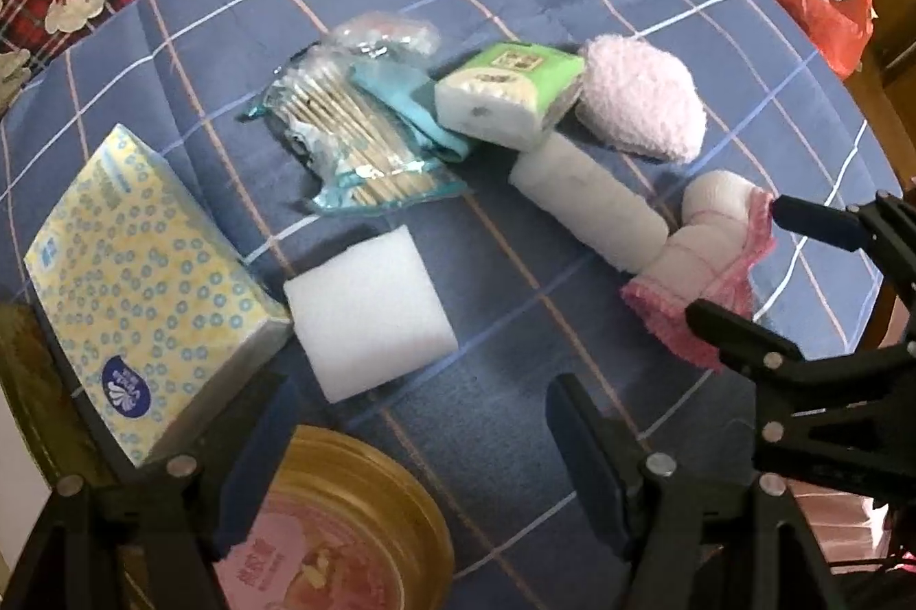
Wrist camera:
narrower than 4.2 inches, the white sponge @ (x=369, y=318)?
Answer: Yes
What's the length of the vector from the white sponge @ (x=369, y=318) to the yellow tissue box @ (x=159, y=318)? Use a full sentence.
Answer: As the crow flies, the white sponge @ (x=369, y=318) to the yellow tissue box @ (x=159, y=318) is 3.3 inches.
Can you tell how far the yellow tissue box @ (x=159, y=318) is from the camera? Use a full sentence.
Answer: By my estimate, the yellow tissue box @ (x=159, y=318) is 5.4 inches from the camera.
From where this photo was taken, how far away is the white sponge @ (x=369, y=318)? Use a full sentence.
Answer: The white sponge @ (x=369, y=318) sits 6.4 inches from the camera.
